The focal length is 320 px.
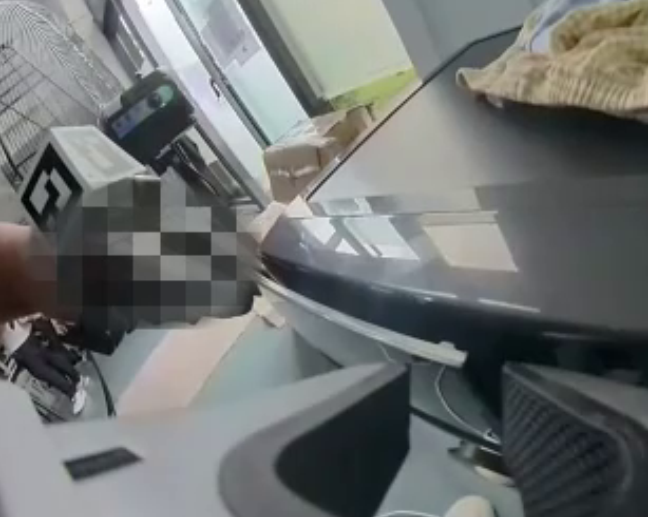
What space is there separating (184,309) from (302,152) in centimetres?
117.9

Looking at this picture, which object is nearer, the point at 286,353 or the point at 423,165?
the point at 423,165

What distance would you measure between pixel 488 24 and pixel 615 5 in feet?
2.234

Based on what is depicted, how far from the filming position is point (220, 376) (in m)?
1.872

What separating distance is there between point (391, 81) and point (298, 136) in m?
0.501

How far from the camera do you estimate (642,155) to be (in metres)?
0.079

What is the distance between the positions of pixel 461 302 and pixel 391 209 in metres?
0.082

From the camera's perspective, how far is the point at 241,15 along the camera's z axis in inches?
63.43

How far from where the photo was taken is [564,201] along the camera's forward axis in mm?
96

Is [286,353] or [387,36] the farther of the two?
[286,353]

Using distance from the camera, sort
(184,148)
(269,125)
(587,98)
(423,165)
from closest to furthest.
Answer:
(587,98) → (423,165) → (184,148) → (269,125)

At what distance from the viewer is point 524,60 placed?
13.7 centimetres

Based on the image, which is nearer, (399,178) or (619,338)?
(619,338)

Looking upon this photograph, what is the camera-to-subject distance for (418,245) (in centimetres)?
14.2

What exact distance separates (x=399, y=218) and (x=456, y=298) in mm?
65

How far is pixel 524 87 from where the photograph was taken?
13.4 cm

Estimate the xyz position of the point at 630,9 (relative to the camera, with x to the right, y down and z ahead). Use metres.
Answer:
(0.145, -0.130, 0.080)

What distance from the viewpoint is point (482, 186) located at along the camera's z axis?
0.138 metres

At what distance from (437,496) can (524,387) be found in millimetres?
960

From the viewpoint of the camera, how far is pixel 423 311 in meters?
0.123

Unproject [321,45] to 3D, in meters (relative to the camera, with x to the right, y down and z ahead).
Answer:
(-0.080, -1.051, 1.450)

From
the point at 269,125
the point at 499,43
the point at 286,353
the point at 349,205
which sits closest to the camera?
the point at 349,205

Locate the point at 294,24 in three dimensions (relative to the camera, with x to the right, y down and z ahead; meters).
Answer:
(-0.238, -1.173, 1.460)
